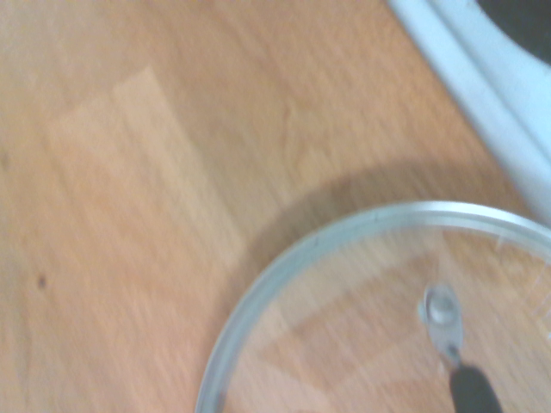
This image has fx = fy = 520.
From the viewpoint of this photo, the spot at pixel x=241, y=90 is 23 centimeters away.
Measured point to point, the spot at pixel x=458, y=331 and the spot at pixel x=256, y=98 are 12 centimeters apart.
The range from the camera to the spot at pixel x=12, y=385 is 21 centimeters.
The range from the camera to the spot at pixel x=143, y=179 is 22 centimeters.
The camera is separated from the spot at pixel x=134, y=150 by 22 centimeters.
In the real scene, the spot at pixel x=241, y=90 and the spot at pixel x=143, y=179 are separated by 6 centimeters, point to point.
Measured point to point, the spot at pixel x=134, y=150 and the spot at pixel x=241, y=292 are 8 centimeters apart.
The spot at pixel x=256, y=98 has a depth from the camera of 23 centimeters.
